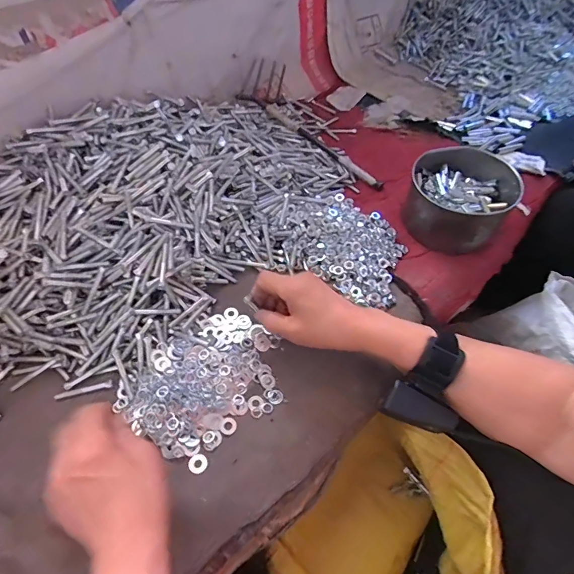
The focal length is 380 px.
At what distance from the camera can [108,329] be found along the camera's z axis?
43.1 centimetres

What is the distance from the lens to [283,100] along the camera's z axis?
0.76m

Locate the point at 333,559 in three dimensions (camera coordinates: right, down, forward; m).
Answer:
(0.054, 0.322, 0.451)

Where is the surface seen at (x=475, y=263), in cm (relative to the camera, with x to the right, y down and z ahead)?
(26.8, -3.3, 54.4)

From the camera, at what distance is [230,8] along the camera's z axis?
609 millimetres

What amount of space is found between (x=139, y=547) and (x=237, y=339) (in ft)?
0.76

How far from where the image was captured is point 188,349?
425 mm

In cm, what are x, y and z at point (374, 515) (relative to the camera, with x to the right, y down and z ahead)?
(11.0, 28.9, 48.2)

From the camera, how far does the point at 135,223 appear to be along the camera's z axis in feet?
1.56

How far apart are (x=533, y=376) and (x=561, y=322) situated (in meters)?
0.22

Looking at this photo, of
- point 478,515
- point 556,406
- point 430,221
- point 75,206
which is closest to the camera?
point 556,406

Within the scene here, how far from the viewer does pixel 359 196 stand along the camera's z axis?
626 mm

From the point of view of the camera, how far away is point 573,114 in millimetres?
786

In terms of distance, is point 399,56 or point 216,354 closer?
point 216,354

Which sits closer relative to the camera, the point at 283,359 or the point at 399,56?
the point at 283,359

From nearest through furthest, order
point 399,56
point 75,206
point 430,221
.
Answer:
point 75,206, point 430,221, point 399,56

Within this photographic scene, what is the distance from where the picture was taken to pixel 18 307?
1.413 feet

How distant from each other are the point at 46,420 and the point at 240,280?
26.3 centimetres

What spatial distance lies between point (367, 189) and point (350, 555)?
0.51 metres

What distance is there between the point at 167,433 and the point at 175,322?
0.417 ft

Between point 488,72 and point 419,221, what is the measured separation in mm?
546

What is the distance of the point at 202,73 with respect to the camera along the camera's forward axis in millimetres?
646

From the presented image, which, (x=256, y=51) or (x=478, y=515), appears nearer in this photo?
(x=478, y=515)
